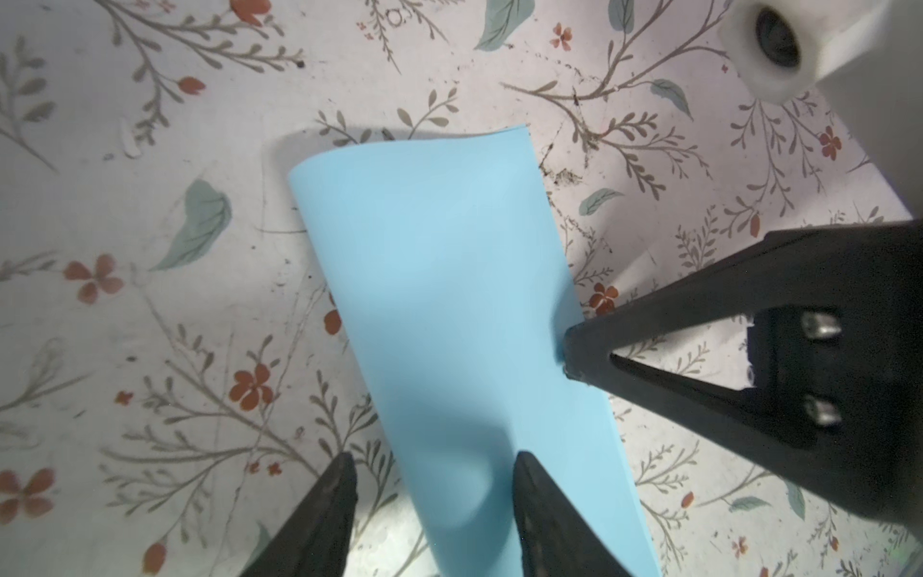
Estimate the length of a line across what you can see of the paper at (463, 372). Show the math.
Physical size ≈ 7.2 cm
Edge pixels: (373, 400), (558, 344)
Size in pixels = √((558 − 373)² + (400 − 344)²) = 193 px
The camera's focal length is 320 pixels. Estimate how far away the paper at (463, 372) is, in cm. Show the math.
Distance = focal length × physical size ÷ size in pixels = 320 × 7.2 ÷ 193 = 11.9 cm
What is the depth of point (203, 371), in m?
0.10
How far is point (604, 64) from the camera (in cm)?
13.8
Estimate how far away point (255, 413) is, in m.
0.10
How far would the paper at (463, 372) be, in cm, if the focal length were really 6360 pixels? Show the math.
Distance = focal length × physical size ÷ size in pixels = 6360 × 7.2 ÷ 193 = 237.3 cm
